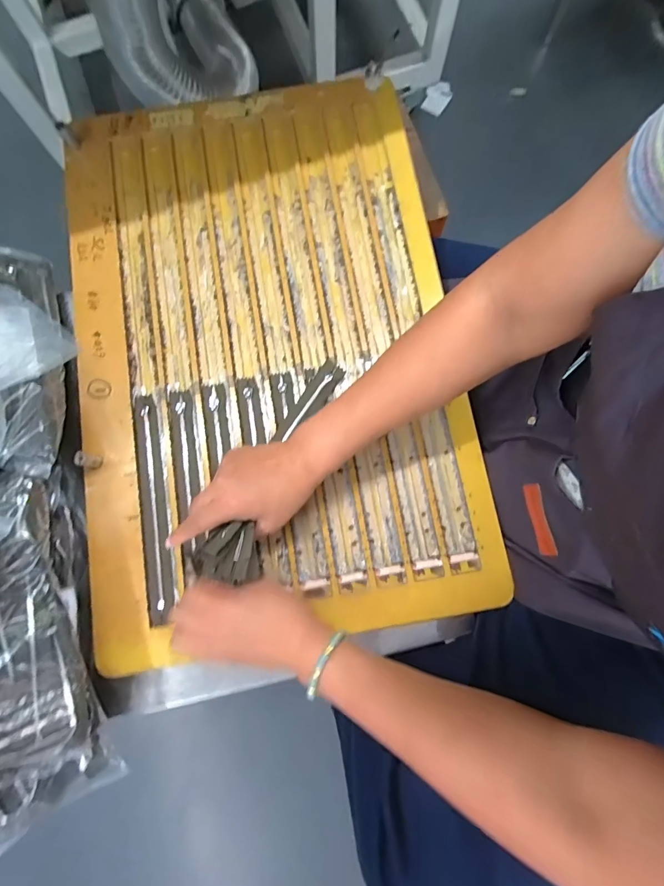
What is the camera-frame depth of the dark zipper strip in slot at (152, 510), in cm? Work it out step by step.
Edges: (146, 395), (165, 625)
True span across the line of sight: about 26.4 cm
Span in the image = sqrt((165 - 146)^2 + (625 - 395)^2) = 231 px
Focal length: about 390 px
Depth = focal length * true span / span in the image = 390 * 26.4 / 231 = 44.6 cm
